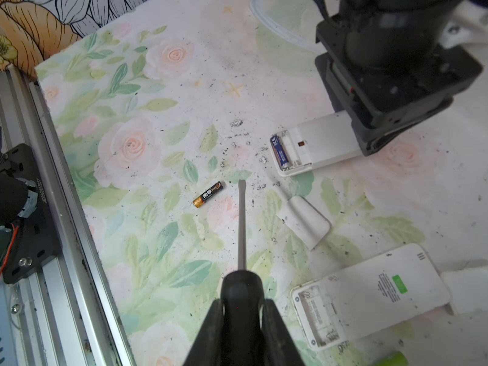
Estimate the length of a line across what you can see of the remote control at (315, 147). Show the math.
Real size ~ 5.3 cm
Endpoints: (308, 121), (321, 166)
Size in the image = sqrt((321 - 308)**2 + (166 - 121)**2) = 47 px
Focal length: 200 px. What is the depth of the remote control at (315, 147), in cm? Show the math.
Depth = focal length * real size / size in the image = 200 * 5.3 / 47 = 22.6 cm
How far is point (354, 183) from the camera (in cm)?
24.9
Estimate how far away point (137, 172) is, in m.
0.293
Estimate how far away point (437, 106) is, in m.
0.142
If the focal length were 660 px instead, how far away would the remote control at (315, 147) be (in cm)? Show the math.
Depth = focal length * real size / size in the image = 660 * 5.3 / 47 = 74.4 cm
